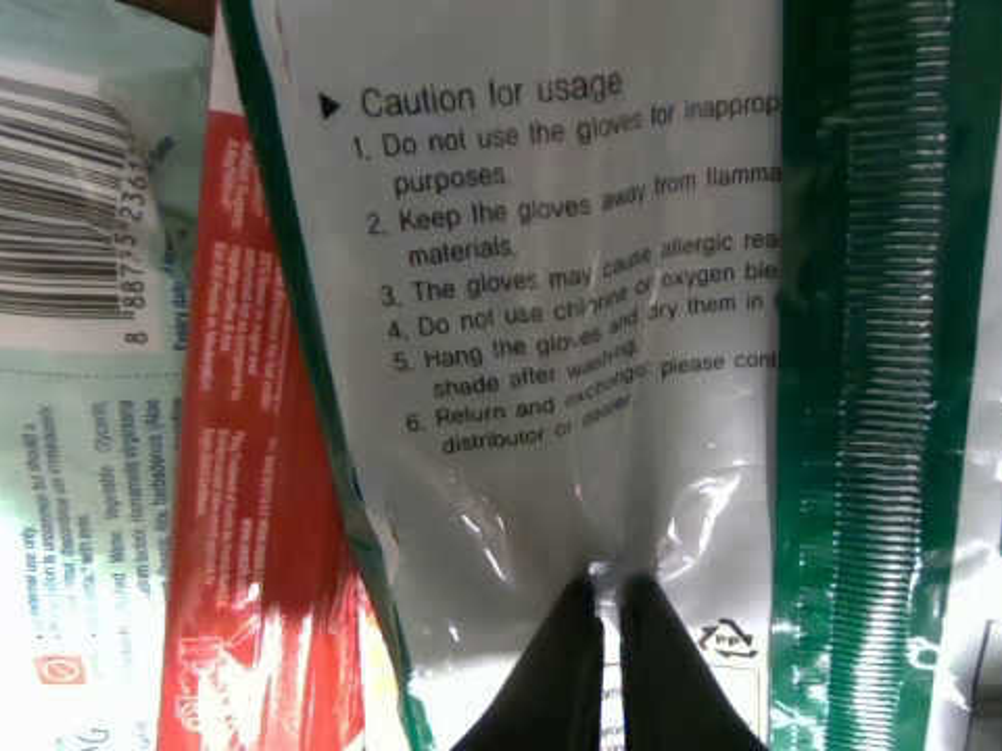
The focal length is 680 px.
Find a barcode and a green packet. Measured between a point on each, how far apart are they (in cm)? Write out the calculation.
Barcode: at (59, 199), depth ≈ 6.8 cm
Green packet: at (67, 80), depth ≈ 6.8 cm
Difference across the image ≈ 1.2 cm
Depth difference = 6.8 − 6.8 = 0.0 cm
Straight-line distance = √(difference across the image² + depth difference²) = √(1.2² + 0.0²) = 1.2 cm
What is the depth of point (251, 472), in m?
0.078
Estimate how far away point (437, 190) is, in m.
0.068
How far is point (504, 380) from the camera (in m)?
0.076
